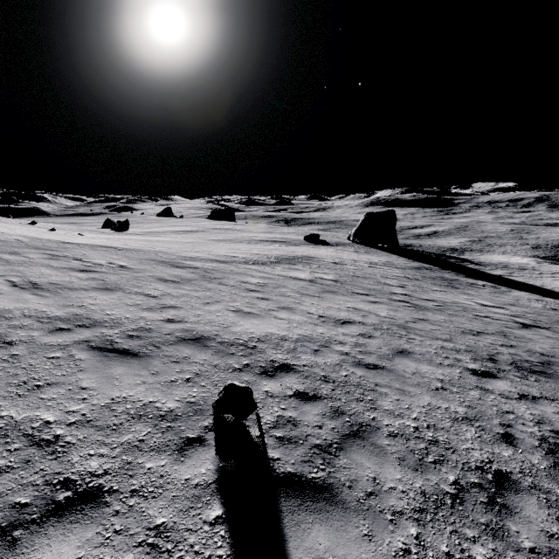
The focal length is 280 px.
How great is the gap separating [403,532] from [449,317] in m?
11.3

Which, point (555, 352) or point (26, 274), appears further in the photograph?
point (555, 352)

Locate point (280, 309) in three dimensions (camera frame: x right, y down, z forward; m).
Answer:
(0.05, 1.10, 10.16)

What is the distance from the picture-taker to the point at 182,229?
5591 centimetres

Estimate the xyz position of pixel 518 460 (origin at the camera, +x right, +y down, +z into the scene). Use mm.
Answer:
(4197, 3184, 4910)

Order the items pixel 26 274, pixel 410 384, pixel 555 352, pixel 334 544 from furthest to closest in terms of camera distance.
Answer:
pixel 555 352
pixel 26 274
pixel 410 384
pixel 334 544

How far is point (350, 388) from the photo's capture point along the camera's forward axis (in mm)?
6121

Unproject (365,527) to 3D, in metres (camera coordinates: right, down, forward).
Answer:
(1.04, 3.01, 3.38)

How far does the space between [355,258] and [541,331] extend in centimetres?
1832

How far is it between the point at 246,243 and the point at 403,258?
20.3 metres

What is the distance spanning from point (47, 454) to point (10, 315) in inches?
168

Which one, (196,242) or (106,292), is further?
(196,242)

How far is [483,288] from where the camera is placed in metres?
23.2

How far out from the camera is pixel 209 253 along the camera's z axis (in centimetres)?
2103

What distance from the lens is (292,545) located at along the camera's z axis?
3.04m

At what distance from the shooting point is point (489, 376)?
778 centimetres

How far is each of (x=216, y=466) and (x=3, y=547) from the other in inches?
81.0

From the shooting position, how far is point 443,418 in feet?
18.5

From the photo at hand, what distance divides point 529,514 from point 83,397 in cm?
680

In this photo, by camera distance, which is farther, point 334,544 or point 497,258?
point 497,258

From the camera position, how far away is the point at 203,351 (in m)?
6.46

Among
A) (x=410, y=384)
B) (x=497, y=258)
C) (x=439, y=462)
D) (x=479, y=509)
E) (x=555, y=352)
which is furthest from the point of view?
(x=497, y=258)

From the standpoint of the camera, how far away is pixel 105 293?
861 cm
